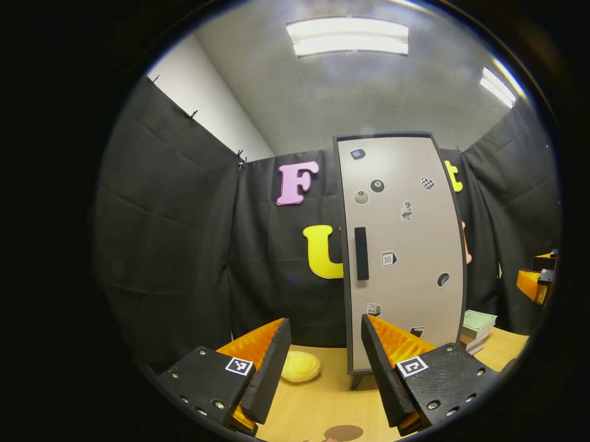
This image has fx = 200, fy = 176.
Work out how far point column 262, row 233 is from the camera's viewpoint. -> 1.30 m.
Work out how far point column 448, row 103 is from the camera's viewpoint. -> 1.48 m.
Work out how far point column 255, row 196 is from the camera's viewpoint. -> 1.44 m.
Work out how far point column 281, row 120 is from the camera's viewpoint. -> 2.80 m.
